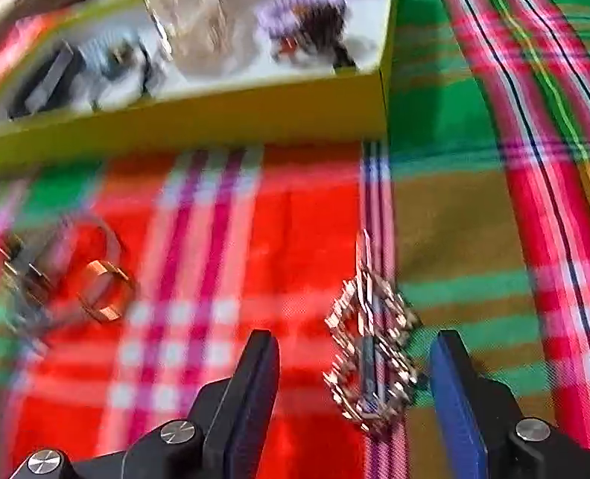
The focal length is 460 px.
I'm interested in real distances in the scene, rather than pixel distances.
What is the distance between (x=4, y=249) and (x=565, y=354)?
0.794ft

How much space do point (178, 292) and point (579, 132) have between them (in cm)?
16.8

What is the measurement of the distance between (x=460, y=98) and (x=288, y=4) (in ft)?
0.474

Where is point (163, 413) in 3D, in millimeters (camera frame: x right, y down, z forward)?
(-42, 54, 133)

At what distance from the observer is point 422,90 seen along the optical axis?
19.0 centimetres

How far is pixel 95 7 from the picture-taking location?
0.306 meters

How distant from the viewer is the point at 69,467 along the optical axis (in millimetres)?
71

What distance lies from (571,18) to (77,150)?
0.911ft

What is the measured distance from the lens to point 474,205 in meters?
0.149

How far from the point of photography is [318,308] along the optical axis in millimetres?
142

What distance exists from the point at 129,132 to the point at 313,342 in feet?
0.431

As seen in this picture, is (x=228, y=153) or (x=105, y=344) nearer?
(x=105, y=344)

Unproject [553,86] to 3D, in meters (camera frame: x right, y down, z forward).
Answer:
(0.114, -0.069, 0.173)

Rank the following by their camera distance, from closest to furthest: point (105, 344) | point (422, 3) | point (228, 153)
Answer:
point (105, 344)
point (228, 153)
point (422, 3)

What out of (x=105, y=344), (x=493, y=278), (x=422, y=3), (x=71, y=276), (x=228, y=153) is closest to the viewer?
(x=493, y=278)

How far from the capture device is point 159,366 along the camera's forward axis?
0.144 metres

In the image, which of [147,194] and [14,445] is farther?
[147,194]

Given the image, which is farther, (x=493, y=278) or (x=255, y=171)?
(x=255, y=171)

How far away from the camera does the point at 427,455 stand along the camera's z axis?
10.7 centimetres

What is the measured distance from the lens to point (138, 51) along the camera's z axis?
28.3 cm

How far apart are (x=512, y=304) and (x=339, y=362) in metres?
0.055

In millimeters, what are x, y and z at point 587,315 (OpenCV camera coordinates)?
(87, 24, 116)

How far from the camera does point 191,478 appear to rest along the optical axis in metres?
0.072
